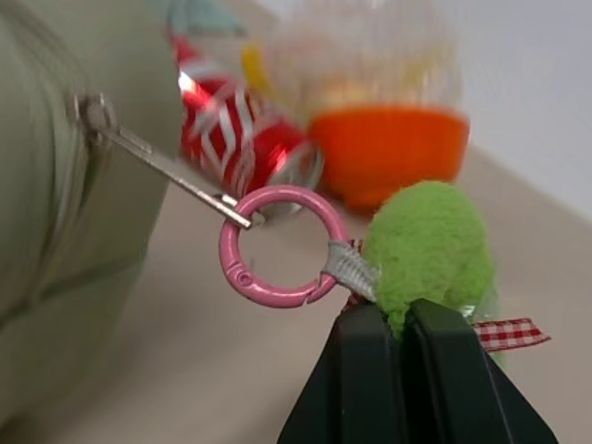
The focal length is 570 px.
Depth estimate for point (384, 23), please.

It's 30.4cm away.

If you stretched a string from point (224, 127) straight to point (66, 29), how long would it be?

About 20.3cm apart.

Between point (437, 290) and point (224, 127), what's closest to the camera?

Looks like point (437, 290).

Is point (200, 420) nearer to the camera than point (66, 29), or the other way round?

Point (66, 29) is the nearer one.

